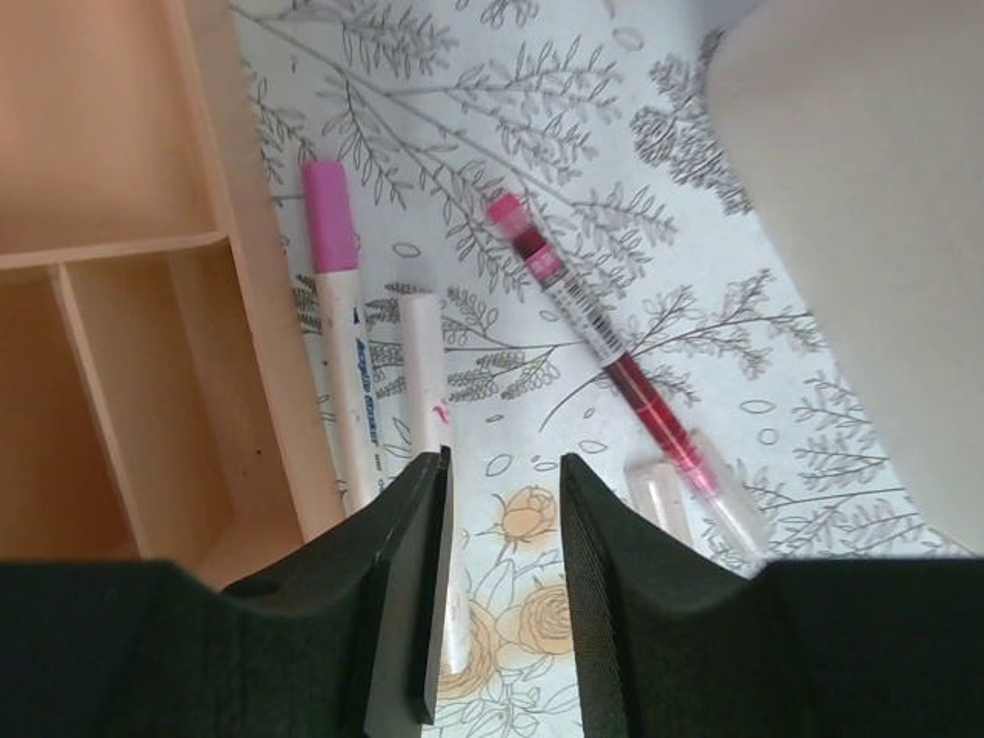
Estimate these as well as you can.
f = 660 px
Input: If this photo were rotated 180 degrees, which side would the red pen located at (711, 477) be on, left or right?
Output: left
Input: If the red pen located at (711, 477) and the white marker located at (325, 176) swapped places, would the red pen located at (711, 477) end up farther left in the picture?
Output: yes
